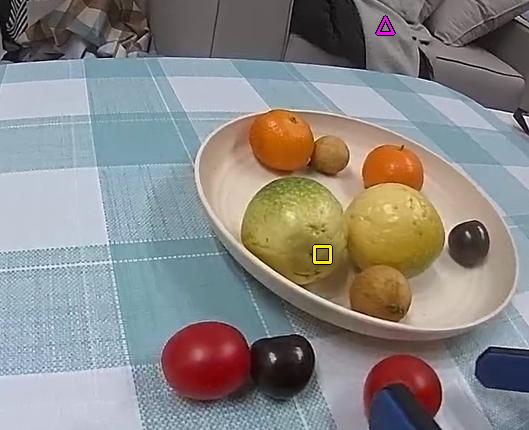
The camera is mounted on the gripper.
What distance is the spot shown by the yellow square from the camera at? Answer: The depth at the spot shown by the yellow square is 7.6in.
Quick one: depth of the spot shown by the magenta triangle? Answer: The camera is separated from the spot shown by the magenta triangle by 41.8in.
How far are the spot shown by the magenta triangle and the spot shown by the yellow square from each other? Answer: Taking depth into account, the spot shown by the magenta triangle and the spot shown by the yellow square are 40.8in apart.
